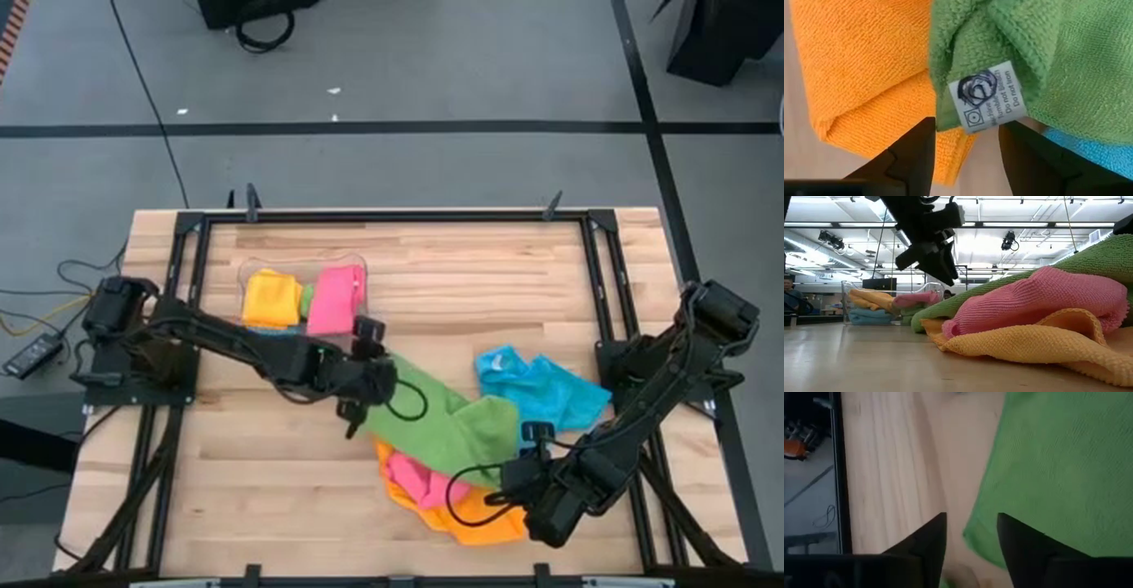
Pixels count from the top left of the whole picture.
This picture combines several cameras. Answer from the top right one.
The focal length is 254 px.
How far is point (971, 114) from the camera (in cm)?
8.6
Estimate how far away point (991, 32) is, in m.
0.084
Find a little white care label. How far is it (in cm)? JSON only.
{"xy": [990, 99], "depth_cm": 8.5}
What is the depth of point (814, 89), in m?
0.147
